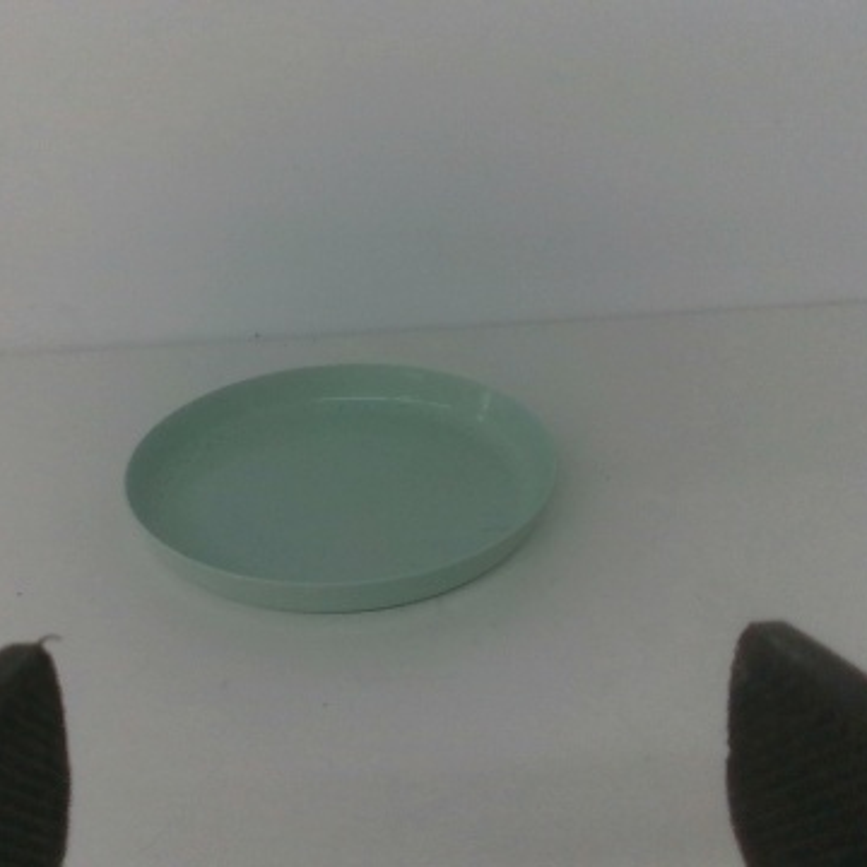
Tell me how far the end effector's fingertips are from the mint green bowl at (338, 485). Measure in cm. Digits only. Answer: 36.3
